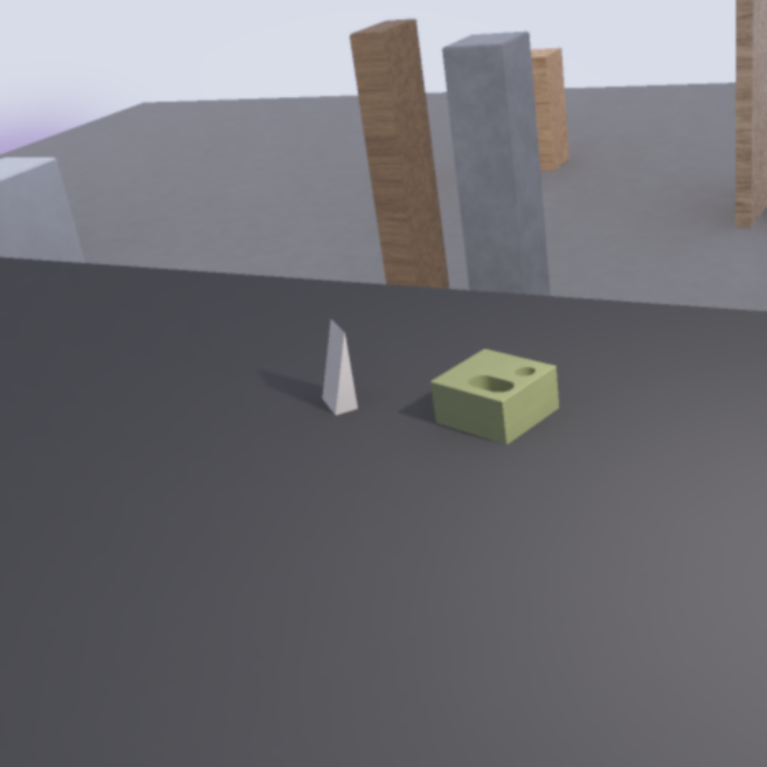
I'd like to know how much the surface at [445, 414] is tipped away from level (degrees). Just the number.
90
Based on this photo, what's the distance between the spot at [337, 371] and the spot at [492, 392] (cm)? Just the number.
17.4
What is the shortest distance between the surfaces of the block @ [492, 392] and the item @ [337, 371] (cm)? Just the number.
9.3
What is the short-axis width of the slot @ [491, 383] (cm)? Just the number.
2.5
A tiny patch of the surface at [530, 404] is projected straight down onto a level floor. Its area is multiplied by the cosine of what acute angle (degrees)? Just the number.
90
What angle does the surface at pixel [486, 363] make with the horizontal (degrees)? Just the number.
0
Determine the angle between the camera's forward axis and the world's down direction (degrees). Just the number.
65
